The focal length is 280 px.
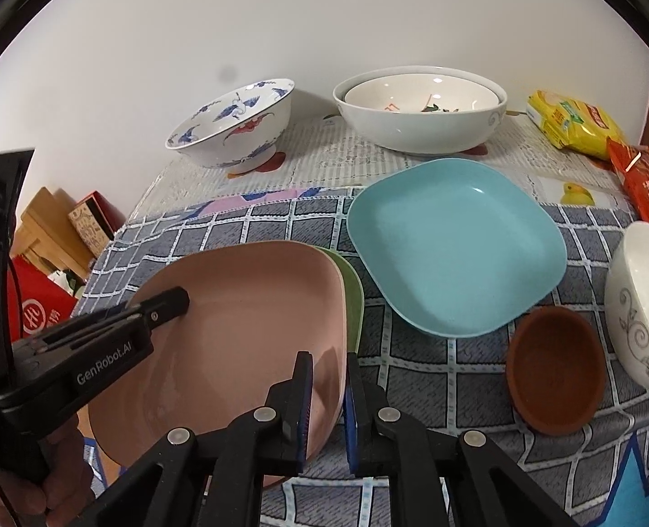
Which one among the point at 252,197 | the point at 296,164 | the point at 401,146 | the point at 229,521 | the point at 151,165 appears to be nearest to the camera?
the point at 229,521

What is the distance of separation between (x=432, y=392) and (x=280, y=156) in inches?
12.60

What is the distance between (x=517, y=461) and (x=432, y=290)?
121 mm

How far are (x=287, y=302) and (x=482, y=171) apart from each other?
0.614ft

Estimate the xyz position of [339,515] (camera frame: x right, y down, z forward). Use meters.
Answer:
(0.008, 0.135, 0.105)

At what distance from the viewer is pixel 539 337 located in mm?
120

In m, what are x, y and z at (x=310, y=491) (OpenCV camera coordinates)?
(-0.008, 0.123, 0.114)

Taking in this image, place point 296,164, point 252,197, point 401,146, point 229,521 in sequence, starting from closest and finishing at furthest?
point 229,521
point 401,146
point 252,197
point 296,164

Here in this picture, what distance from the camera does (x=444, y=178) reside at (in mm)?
214

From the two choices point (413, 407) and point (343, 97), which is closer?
point (413, 407)

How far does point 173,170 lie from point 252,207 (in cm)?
28.9

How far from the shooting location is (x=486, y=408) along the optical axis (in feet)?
0.401

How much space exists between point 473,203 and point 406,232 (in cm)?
6.7

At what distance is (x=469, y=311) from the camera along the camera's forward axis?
156 mm

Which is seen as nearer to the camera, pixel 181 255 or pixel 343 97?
pixel 181 255

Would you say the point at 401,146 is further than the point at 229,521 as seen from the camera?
Yes

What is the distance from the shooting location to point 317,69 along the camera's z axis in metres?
0.341

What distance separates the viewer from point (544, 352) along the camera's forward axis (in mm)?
119

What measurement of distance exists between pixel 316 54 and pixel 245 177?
214 mm

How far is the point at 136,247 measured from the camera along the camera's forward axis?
30.0cm

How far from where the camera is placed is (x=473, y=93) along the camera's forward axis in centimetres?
26.8

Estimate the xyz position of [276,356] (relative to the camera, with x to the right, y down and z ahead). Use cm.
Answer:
(-2.7, 5.2, 14.9)

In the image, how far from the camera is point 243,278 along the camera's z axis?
17.7 cm
